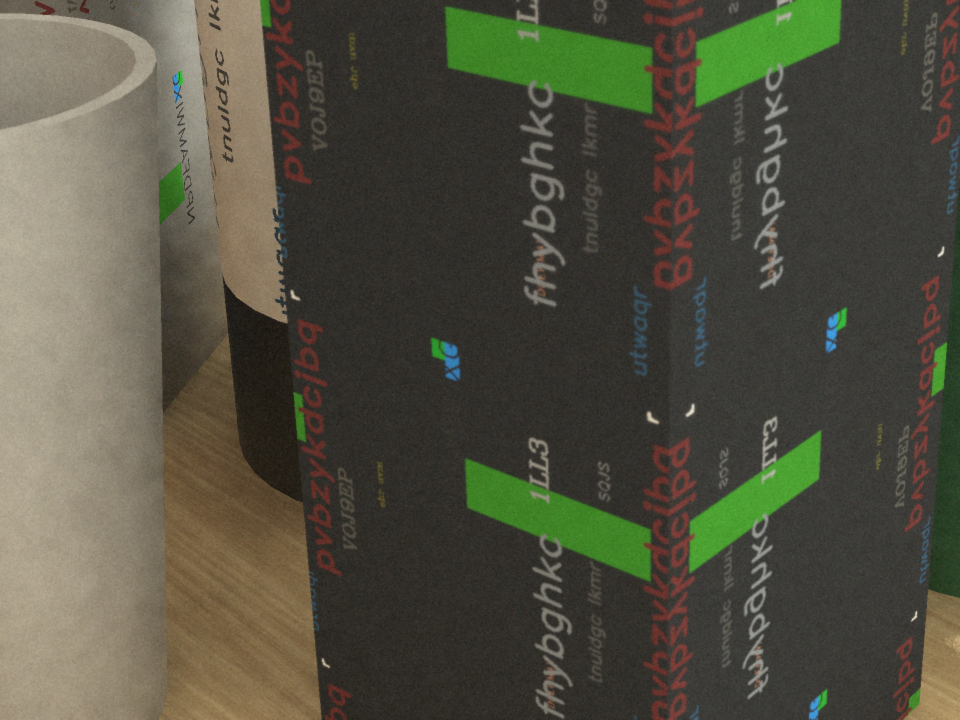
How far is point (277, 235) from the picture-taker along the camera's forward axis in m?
0.37

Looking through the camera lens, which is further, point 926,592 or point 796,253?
point 926,592

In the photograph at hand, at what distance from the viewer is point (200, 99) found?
0.44 metres

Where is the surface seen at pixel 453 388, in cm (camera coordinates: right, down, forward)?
(-0.4, 0.4, 26.4)

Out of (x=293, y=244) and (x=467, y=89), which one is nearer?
(x=467, y=89)

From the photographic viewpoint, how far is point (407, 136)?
25.3 centimetres

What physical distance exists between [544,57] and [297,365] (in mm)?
73

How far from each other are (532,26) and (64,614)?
0.413 ft

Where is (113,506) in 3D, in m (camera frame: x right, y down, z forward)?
(-0.056, 0.023, 0.299)

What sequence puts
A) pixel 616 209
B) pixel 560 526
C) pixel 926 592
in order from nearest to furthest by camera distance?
pixel 616 209 → pixel 560 526 → pixel 926 592

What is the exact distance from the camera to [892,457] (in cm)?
29.1

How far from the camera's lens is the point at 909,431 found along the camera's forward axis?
0.29 meters

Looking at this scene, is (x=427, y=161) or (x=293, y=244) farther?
(x=293, y=244)

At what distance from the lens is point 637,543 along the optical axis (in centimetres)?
25.1

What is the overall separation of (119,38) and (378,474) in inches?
3.15

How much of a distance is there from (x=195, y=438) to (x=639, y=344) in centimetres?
20.1

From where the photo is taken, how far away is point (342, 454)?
285mm

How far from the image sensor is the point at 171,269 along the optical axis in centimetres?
43.0

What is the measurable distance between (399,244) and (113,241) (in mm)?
46

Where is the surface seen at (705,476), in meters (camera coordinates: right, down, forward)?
(0.029, 0.015, 0.250)

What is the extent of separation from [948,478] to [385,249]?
0.431 feet

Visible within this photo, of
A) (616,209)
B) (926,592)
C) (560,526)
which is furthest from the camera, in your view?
(926,592)

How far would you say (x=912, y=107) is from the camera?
0.876 feet
